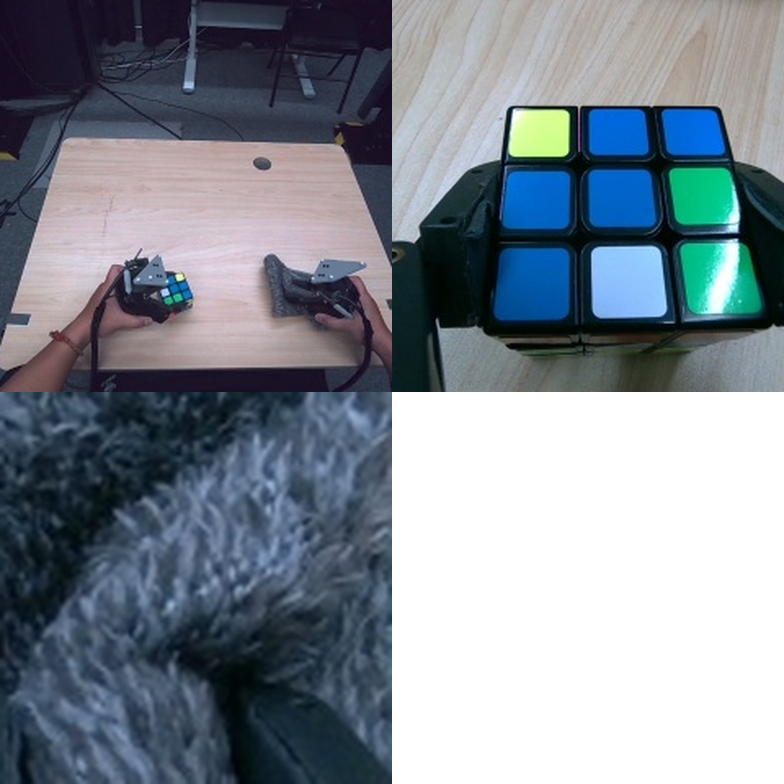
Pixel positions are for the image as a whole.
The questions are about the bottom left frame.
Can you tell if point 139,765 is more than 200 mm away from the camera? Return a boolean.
False
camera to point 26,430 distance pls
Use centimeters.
9.0 cm
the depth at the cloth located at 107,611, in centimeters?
8.7 cm
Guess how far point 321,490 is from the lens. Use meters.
0.095 m
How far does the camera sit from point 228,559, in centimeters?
9.0 cm
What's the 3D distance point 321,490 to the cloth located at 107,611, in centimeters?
2.6 cm
